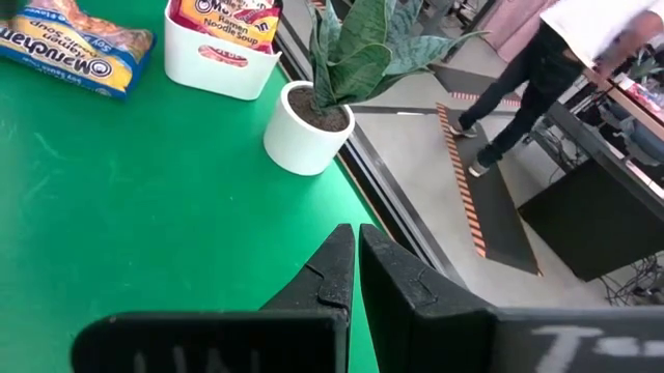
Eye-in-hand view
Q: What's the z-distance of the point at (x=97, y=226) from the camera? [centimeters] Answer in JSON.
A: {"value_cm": 28.2}
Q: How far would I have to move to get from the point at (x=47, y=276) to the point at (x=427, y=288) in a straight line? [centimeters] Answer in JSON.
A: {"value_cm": 29.3}
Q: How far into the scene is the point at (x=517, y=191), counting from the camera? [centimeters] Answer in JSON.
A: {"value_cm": 250.1}
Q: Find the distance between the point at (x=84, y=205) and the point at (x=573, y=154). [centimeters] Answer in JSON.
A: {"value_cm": 295.5}
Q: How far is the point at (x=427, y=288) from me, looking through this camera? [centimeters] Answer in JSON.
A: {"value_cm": 6.5}
